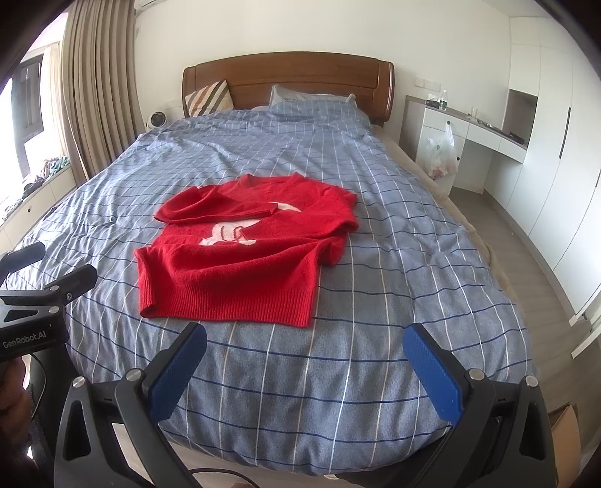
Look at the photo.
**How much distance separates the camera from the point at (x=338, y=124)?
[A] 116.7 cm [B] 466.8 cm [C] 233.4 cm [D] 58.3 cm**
A

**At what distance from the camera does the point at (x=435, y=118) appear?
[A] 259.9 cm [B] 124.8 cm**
B

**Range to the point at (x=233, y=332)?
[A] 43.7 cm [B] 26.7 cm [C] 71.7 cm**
B

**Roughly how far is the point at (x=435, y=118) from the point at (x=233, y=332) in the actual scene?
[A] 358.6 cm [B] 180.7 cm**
B

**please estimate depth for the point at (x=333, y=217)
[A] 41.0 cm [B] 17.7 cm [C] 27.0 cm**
A

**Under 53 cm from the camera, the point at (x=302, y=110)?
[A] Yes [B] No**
B

